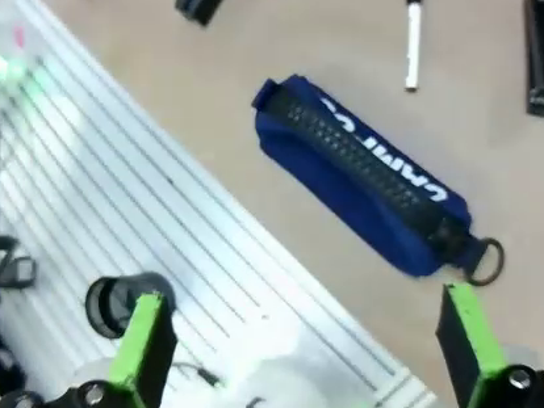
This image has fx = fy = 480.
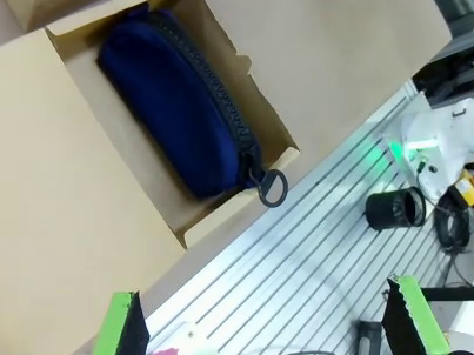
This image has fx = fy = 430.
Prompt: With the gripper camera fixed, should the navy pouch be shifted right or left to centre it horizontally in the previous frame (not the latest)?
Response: left

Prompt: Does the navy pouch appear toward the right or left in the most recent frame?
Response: left

